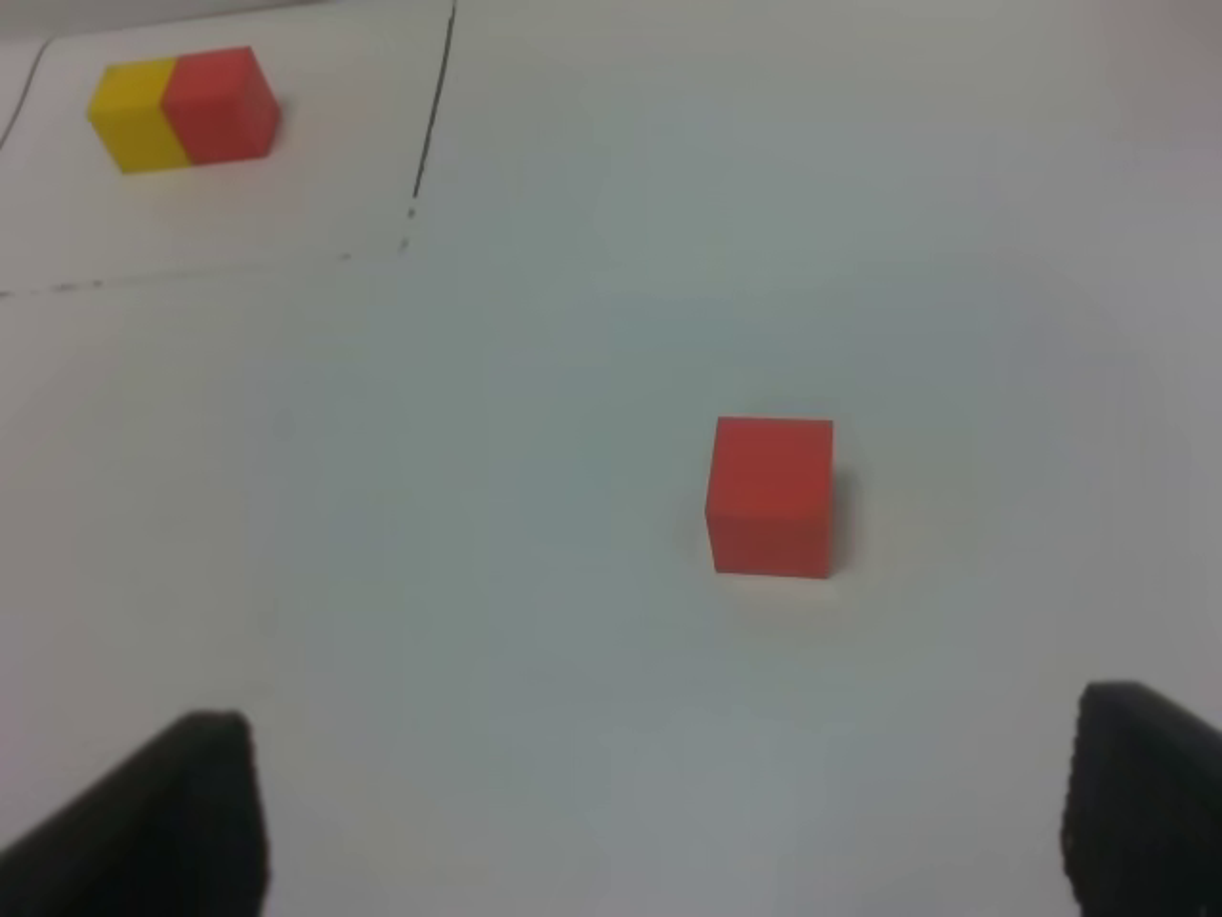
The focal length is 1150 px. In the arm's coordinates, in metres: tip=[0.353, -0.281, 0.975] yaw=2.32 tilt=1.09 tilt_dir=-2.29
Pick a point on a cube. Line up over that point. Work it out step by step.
Cube: pixel (770, 493)
Spot straight below the gripper: below the image
Gap right in the image ≈ 0.013 m
Gap up in the image ≈ 0.177 m
Image right, in the arm's axes = (cos(yaw), sin(yaw)) = (cos(2.32), sin(2.32)) = (-0.681, 0.732)
Image up, in the arm's axes = (-sin(yaw), cos(yaw)) = (-0.732, -0.681)
Move = gap right × image right + gap up × image up = 0.013 × (-0.681, 0.732) + 0.177 × (-0.732, -0.681) = (-0.138, -0.111) m
New position = tip + move = (0.353, -0.281) + (-0.138, -0.111) = (0.215, -0.392) m
Length of the move = √((-0.138)² + (-0.111)²) = 0.177 m
Lined up before the move (within 0.02 m)? 0.177 ≥ 0.02, so no
